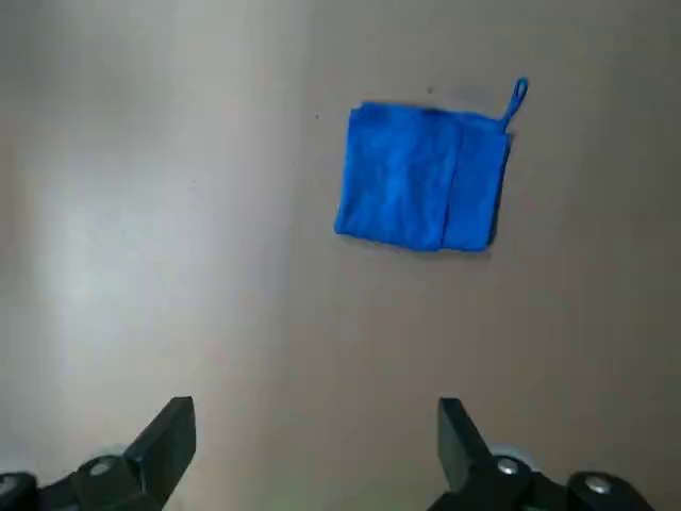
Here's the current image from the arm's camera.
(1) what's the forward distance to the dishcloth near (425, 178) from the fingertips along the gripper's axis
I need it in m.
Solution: 0.309 m
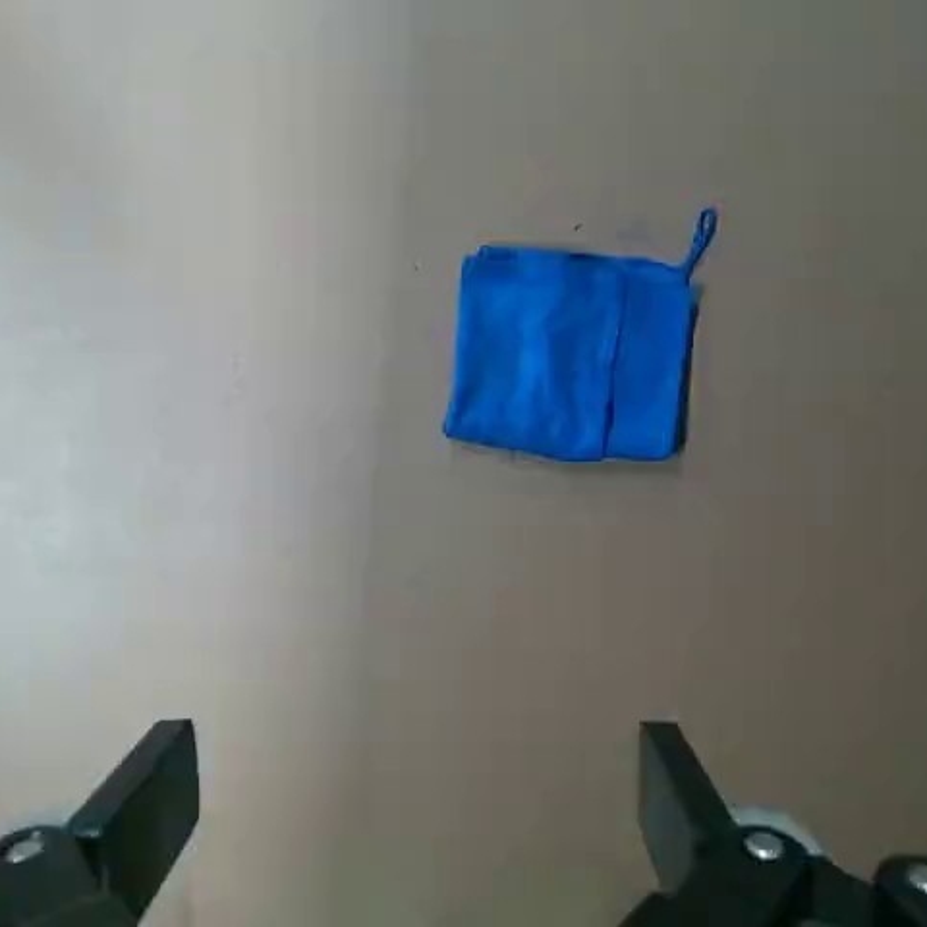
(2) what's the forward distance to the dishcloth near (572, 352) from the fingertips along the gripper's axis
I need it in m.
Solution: 0.413 m
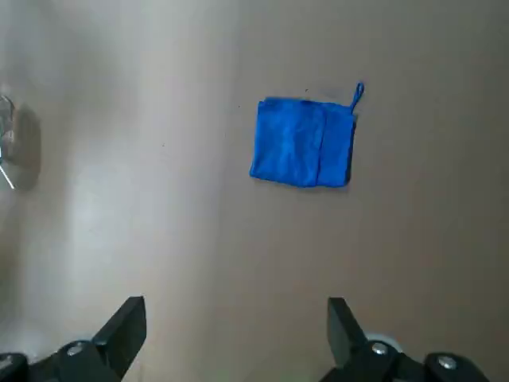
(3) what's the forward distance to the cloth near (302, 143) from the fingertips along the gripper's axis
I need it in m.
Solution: 0.410 m
